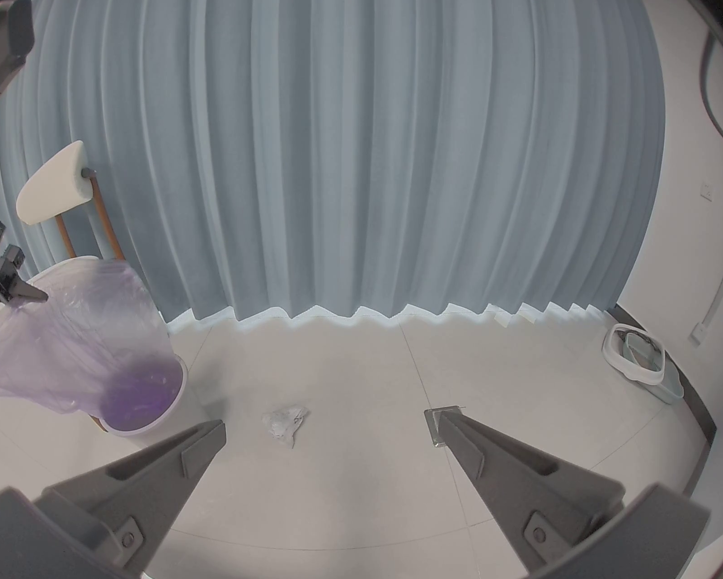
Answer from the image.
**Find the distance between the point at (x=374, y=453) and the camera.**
The depth is 19.4 inches.

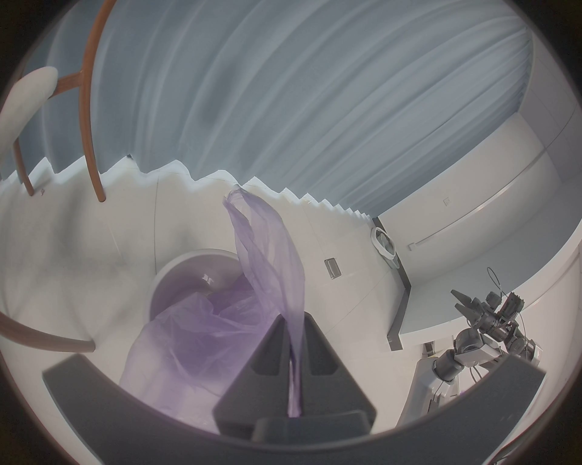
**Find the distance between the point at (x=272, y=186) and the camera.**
The depth is 31.2 inches.

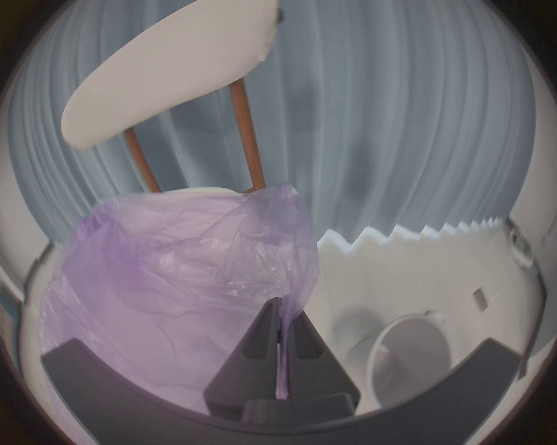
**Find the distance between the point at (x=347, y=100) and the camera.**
The depth is 13.0 inches.

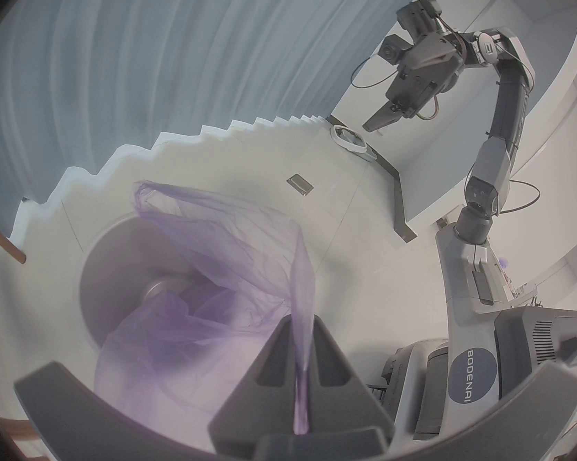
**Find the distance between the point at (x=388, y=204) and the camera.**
The depth is 47.0 inches.

